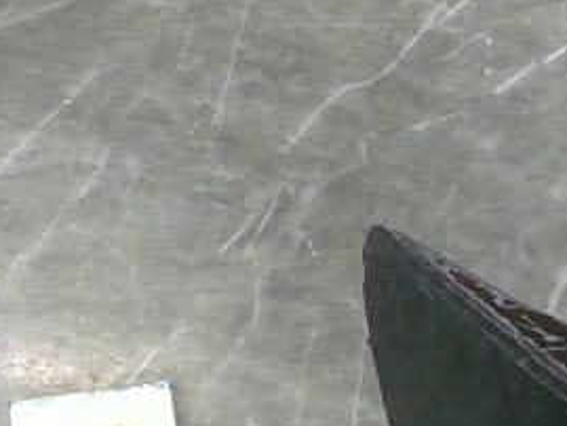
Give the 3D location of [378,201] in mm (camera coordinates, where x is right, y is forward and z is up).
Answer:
(40, 417, 6)

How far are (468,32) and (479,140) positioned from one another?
0.05 metres

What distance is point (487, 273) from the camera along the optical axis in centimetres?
41.6

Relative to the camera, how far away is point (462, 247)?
0.42m

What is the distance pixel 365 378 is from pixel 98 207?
0.14m

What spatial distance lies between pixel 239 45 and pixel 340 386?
0.526 feet

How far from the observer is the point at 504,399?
0.10 meters

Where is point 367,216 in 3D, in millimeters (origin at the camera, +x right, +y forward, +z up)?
(36, 415, -1)

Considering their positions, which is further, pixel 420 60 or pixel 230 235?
pixel 420 60

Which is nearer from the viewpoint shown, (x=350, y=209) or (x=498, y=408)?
(x=498, y=408)

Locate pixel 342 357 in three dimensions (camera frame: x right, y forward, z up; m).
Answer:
(0.023, 0.397, -0.060)

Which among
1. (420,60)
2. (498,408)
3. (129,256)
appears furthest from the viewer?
(420,60)

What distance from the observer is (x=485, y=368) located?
10.2cm

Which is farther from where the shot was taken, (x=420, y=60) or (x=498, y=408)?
(x=420, y=60)

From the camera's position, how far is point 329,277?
0.41 meters

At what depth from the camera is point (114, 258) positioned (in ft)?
1.29

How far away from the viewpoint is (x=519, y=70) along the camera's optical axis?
0.44 meters

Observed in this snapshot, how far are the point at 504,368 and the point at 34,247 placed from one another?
12.59 inches

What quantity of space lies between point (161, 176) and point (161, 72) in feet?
0.17

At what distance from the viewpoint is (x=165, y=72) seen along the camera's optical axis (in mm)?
418

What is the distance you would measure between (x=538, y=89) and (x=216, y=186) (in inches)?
6.23

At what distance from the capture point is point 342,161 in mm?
420

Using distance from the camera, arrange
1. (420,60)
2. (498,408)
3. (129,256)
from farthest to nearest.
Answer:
(420,60) > (129,256) > (498,408)
